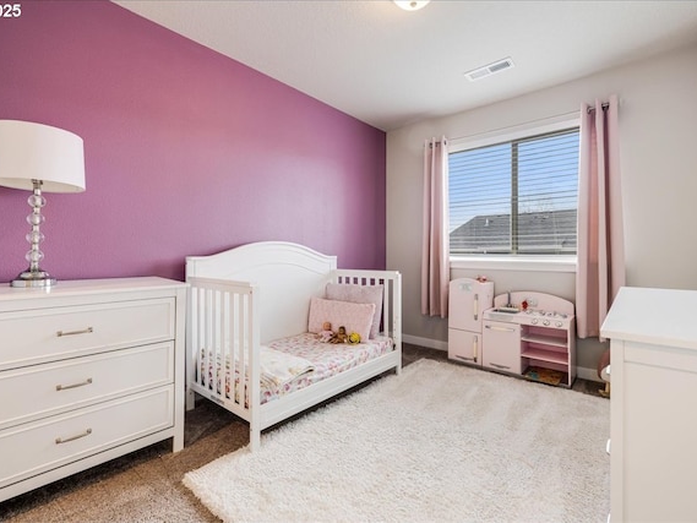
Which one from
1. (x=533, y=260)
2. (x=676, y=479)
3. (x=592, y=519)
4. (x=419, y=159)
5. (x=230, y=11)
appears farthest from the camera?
(x=419, y=159)

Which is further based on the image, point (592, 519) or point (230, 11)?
point (230, 11)

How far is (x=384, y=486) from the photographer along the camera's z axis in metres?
1.45

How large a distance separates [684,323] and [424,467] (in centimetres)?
124

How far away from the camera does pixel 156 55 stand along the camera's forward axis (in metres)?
2.13

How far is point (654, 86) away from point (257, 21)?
2.80 metres

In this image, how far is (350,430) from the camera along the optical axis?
6.23 ft

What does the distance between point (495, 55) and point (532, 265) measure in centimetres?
169

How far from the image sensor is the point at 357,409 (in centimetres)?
215

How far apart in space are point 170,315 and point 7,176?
85 cm

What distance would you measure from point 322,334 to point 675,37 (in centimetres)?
316

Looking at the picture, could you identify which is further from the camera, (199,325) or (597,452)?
(199,325)

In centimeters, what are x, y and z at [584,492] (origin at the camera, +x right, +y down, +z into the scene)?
(100, 97, 139)

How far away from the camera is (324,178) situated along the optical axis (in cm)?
328

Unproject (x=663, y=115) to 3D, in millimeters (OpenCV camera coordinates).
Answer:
(2254, -1043, 2353)

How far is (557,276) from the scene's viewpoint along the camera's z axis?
2805 mm

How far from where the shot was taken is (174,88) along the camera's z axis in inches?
87.5

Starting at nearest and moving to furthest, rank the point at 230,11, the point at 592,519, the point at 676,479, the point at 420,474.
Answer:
the point at 676,479 → the point at 592,519 → the point at 420,474 → the point at 230,11

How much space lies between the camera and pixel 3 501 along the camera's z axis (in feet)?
4.41

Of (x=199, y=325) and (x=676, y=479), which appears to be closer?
(x=676, y=479)

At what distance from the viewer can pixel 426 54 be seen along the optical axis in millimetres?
2387

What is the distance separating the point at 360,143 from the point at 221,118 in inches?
64.1

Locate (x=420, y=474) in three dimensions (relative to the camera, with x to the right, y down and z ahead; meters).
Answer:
(0.33, 0.97, 1.53)
